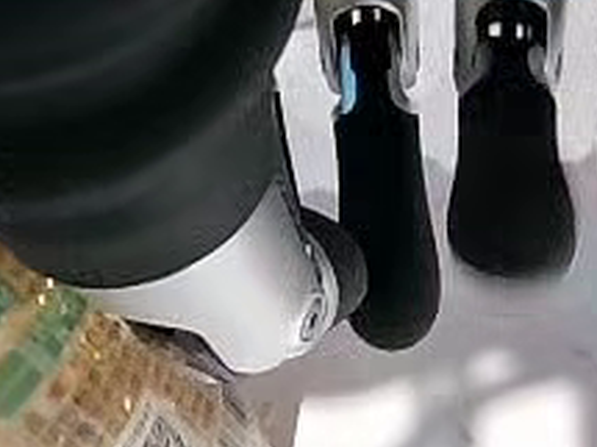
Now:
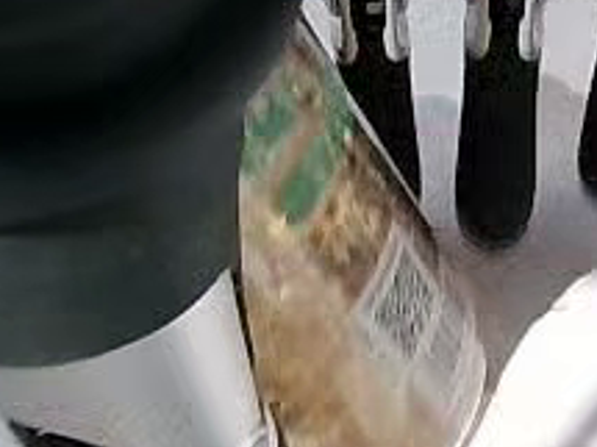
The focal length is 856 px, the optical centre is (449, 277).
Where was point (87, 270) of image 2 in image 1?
on the gripper
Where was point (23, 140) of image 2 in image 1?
on the gripper
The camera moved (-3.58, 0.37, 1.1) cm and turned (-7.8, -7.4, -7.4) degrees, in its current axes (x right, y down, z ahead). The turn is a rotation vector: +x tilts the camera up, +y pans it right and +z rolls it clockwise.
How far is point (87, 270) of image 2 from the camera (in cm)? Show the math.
Match in image 1: it moves with the camera, so can't triangulate
Depth by eye ≈ 5.6 cm
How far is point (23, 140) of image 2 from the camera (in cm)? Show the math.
Match in image 1: it moves with the camera, so can't triangulate
Depth by eye ≈ 4.8 cm
